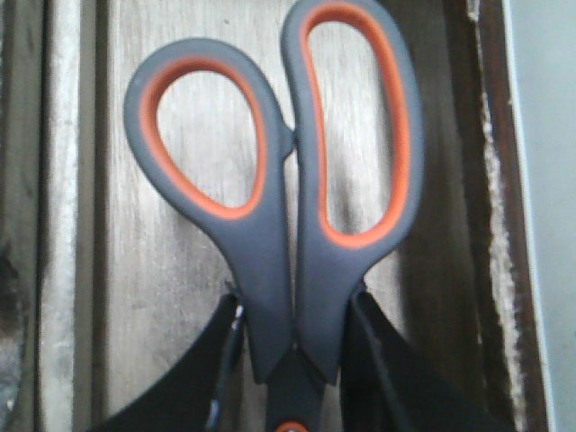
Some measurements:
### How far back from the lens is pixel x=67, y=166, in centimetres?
About 13.1 cm

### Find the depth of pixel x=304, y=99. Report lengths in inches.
About 3.8 in

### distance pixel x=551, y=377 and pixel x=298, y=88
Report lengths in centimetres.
About 9.4 cm

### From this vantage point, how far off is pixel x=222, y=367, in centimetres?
About 7.8 cm

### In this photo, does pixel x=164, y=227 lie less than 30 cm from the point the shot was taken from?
Yes

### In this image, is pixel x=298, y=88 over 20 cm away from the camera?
No

